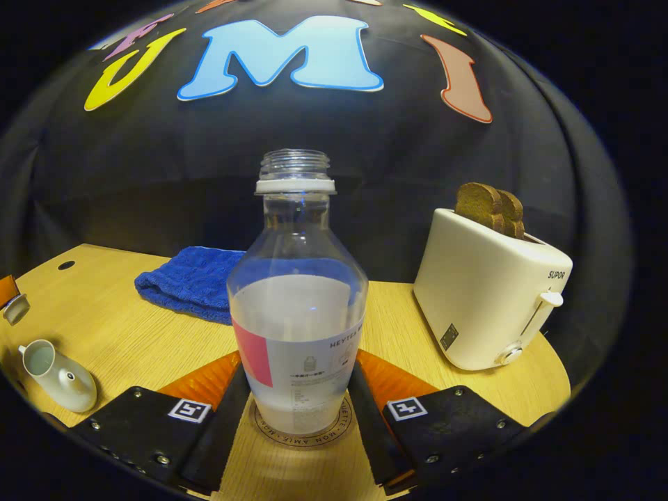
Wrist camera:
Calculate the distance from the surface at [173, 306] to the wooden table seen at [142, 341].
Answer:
7.1 centimeters
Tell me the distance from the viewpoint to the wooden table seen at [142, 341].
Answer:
15.3 centimeters
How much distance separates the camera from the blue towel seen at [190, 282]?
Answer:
23.3 centimeters
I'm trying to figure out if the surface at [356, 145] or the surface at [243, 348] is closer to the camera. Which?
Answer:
The surface at [243, 348]
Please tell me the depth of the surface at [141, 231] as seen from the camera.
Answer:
33.1 centimeters
